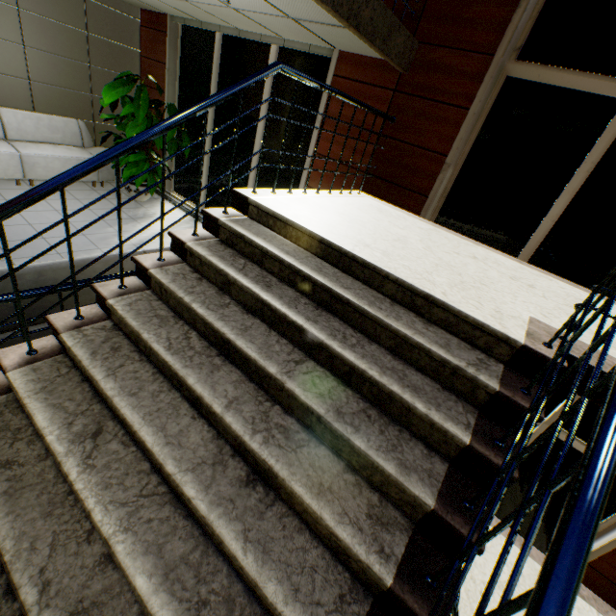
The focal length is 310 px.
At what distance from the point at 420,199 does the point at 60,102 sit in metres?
7.11

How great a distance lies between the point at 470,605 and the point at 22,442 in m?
4.88

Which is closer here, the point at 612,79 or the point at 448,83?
the point at 612,79

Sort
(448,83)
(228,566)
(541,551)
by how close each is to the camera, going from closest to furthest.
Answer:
(228,566) < (448,83) < (541,551)

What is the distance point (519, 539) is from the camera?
4496 millimetres

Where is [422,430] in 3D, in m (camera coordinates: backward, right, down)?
(-1.62, 0.60, 0.65)

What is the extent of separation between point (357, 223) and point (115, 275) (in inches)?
84.3

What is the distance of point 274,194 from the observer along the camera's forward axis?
296 cm

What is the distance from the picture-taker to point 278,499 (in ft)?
5.01

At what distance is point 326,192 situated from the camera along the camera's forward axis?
3807 mm

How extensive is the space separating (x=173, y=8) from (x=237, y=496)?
23.1 ft

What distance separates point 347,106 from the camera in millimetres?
4312

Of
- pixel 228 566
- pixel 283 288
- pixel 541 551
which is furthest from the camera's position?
pixel 541 551

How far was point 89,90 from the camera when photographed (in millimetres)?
6262

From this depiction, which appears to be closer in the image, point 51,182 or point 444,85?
point 51,182

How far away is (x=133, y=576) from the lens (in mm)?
1285

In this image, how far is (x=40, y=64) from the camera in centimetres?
557

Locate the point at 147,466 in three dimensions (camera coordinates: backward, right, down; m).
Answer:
(-1.65, -0.86, 0.85)

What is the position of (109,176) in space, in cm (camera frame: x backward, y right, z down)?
(-658, -424, -281)

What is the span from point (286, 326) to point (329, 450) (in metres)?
0.78

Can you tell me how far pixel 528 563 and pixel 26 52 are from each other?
11318 mm

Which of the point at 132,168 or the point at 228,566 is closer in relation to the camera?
the point at 228,566

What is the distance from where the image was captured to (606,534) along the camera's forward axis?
12.9 feet
